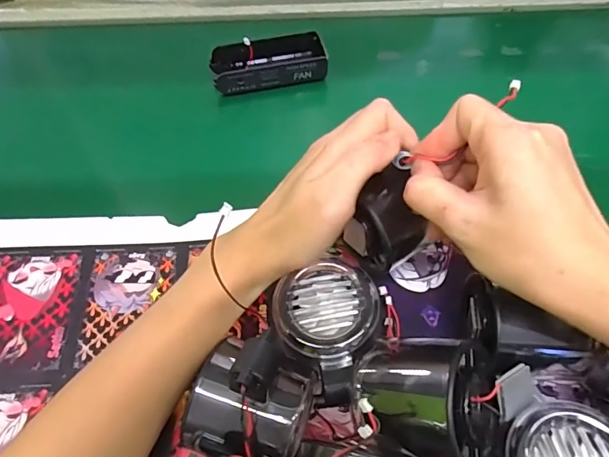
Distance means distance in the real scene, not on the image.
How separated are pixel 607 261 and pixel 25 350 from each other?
0.32m

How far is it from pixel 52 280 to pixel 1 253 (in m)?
0.04

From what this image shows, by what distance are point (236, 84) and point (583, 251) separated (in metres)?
0.31

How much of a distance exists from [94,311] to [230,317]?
0.12 m

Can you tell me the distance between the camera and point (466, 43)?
17.09 inches

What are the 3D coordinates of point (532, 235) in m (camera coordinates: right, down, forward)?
(0.093, 0.003, 0.173)

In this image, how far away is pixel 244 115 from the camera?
16.90 inches

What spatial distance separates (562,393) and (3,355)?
0.34 m

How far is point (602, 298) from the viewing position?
16.5 centimetres

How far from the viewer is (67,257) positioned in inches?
11.90

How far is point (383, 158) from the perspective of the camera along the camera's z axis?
20.9 cm

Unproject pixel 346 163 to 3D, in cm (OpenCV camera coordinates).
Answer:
(2.0, -3.1, 20.1)

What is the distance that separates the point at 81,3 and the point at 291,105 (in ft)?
0.90

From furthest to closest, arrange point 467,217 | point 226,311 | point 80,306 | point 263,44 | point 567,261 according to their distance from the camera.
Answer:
1. point 263,44
2. point 80,306
3. point 226,311
4. point 467,217
5. point 567,261

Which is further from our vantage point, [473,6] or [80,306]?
[473,6]

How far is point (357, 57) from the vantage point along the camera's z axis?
433 mm

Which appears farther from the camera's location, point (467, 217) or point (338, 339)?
point (338, 339)

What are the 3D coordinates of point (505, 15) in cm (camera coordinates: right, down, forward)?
(21.3, -22.5, 45.1)

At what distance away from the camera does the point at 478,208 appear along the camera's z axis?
0.608 ft

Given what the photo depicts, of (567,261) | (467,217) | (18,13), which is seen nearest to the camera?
(567,261)

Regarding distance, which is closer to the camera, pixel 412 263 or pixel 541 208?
pixel 541 208

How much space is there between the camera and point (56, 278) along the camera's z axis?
0.29m

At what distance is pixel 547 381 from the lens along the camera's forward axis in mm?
251
